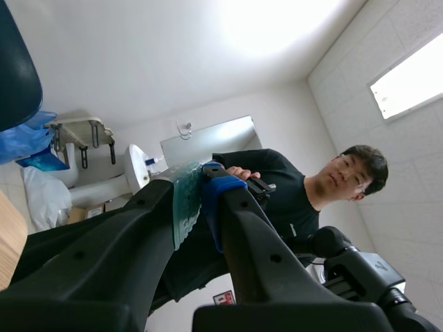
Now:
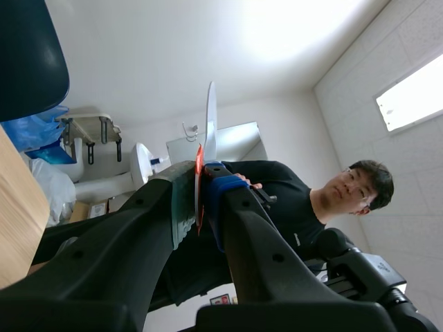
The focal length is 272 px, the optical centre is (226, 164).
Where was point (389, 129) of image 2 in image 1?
[385, 117]
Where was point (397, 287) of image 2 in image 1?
[396, 286]
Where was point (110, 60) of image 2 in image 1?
[95, 62]
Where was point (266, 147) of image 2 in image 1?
[261, 140]
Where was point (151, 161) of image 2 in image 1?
[146, 162]
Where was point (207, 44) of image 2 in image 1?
[194, 40]
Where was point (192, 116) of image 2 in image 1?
[184, 114]
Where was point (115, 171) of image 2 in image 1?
[110, 174]
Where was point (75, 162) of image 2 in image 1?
[68, 167]
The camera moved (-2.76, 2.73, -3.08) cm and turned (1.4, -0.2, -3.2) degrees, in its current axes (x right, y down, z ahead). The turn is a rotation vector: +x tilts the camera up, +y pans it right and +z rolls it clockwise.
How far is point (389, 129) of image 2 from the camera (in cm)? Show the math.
Match in image 1: (385, 117)
Lens distortion: small
Without the rotation = (385, 117) rotated by (-1.4, 0.2, 3.2) degrees = (388, 133)
Shift in y = 133 - 129 = 4 px, too small to triangulate
Depth ≈ 193.4 cm
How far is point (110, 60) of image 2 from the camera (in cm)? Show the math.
Match in image 1: (95, 62)
Lens distortion: small
Without the rotation = (95, 62) rotated by (-1.4, 0.2, 3.2) degrees = (103, 63)
Shift in x = 103 - 110 = -7 px, too small to triangulate
Depth ≈ 156.2 cm
